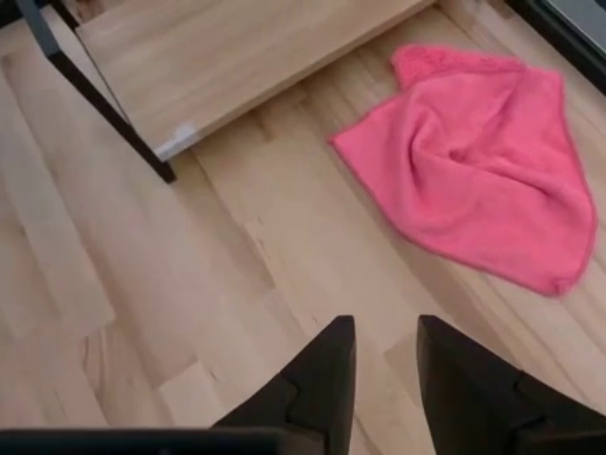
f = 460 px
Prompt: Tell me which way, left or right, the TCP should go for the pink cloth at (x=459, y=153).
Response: I'd say right.

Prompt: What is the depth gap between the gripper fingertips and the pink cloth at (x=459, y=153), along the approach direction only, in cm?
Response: 34.6cm.

